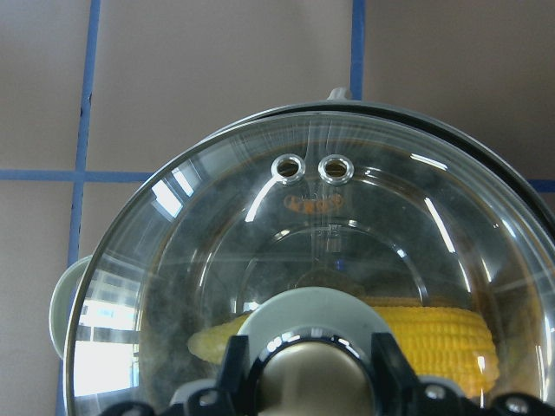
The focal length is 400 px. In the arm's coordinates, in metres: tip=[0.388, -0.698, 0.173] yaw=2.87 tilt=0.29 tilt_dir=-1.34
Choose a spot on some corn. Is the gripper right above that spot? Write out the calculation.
Corn: at (446, 342)
Where the gripper would land: (309, 355)
Gap right in the picture ~ 0.067 m
Gap up in the picture ~ -0.005 m (measured in the arm's xy plane; from this camera angle, the point appears above the landing spot)
Picture right, in the arm's axes = (cos(yaw), sin(yaw)) = (cos(2.87), sin(2.87)) = (-0.963, 0.268)
Picture up, in the arm's axes = (-sin(yaw), cos(yaw)) = (-0.268, -0.963)
Move = gap right * picture right + gap up * picture up = 0.067 * (-0.963, 0.268) + (-0.005) * (-0.268, -0.963) = (-0.063, 0.023) m
Goal = tip + move = (0.388, -0.698) + (-0.063, 0.023) = (0.325, -0.675) m
Distance to move = sqrt((-0.063)**2 + 0.023**2) = 0.067 m
Lined up (within 0.02 m)? 0.067 >= 0.02, so no
